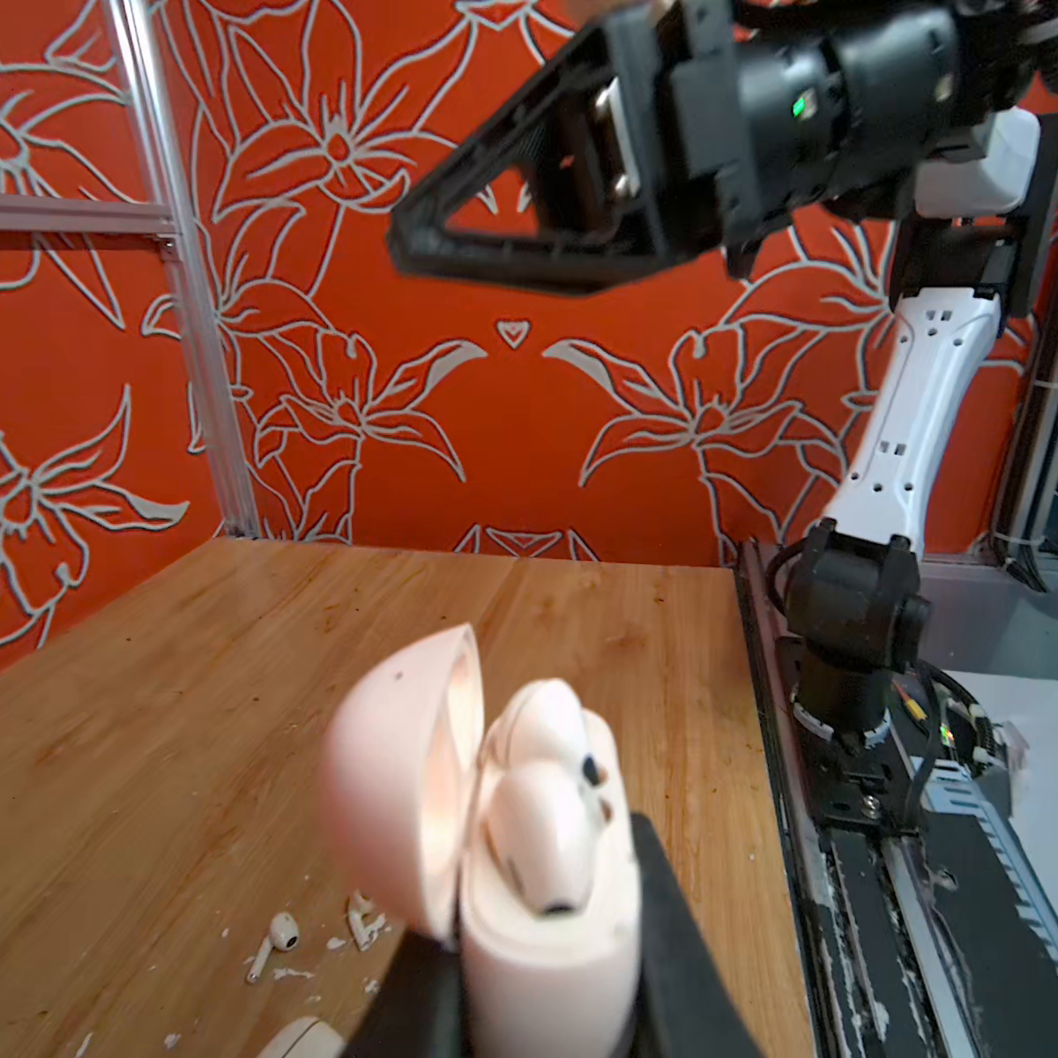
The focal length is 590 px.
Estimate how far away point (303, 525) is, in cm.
92.0
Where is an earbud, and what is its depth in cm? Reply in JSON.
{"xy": [544, 821], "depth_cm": 6.8}
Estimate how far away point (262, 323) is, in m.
0.814
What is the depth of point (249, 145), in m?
0.735
